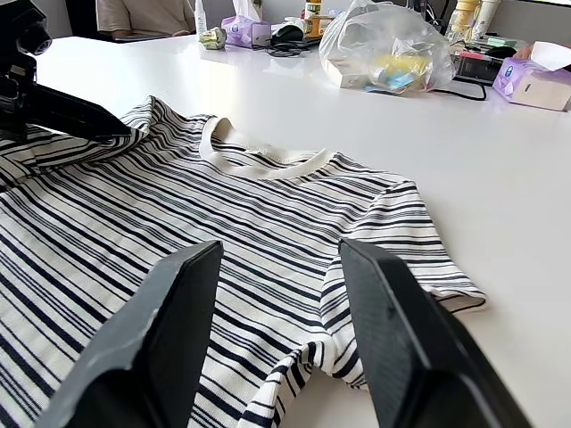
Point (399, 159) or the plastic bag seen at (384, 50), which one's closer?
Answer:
point (399, 159)
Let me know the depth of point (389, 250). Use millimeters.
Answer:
196 mm
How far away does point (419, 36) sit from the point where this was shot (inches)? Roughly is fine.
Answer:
21 in
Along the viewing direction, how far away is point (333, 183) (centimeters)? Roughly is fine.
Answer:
26 cm
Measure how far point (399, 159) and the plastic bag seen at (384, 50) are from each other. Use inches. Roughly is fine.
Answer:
14 in
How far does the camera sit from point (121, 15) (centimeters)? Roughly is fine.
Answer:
129 cm
